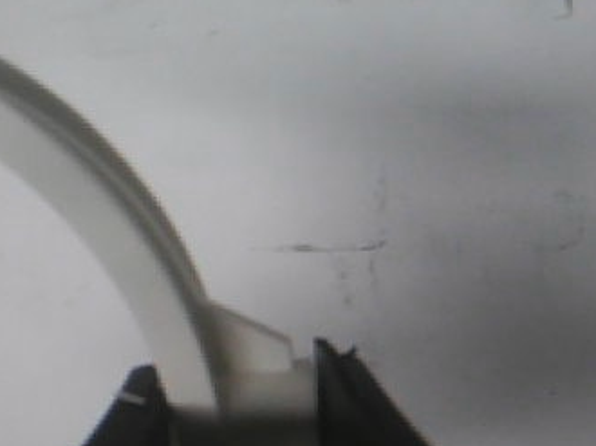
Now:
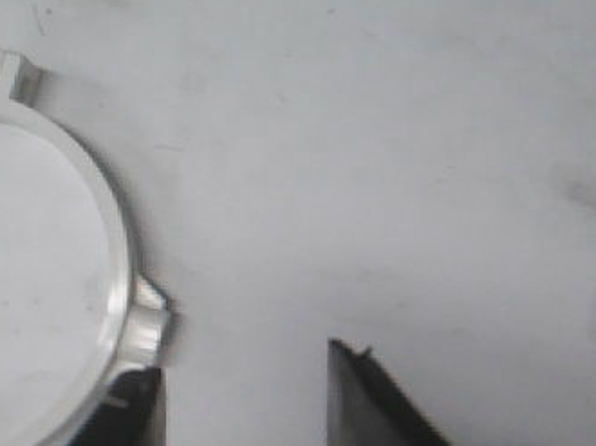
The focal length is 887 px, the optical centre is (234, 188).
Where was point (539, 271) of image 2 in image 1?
out of view
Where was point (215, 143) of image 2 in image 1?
out of view
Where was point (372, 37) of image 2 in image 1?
out of view
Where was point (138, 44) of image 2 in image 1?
out of view
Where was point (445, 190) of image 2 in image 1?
out of view
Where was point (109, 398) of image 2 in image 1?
on the gripper
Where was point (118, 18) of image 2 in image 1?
out of view
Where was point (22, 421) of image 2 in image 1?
out of view
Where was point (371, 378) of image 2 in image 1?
on the gripper
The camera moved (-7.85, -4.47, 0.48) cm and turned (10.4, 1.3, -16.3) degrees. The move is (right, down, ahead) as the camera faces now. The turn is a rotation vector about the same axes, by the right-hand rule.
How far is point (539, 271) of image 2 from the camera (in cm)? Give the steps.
Same point in image 1: out of view, so can't triangulate
Estimated depth ~ 28.4 cm
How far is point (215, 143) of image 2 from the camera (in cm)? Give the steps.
Same point in image 1: out of view, so can't triangulate
Estimated depth ~ 29.6 cm
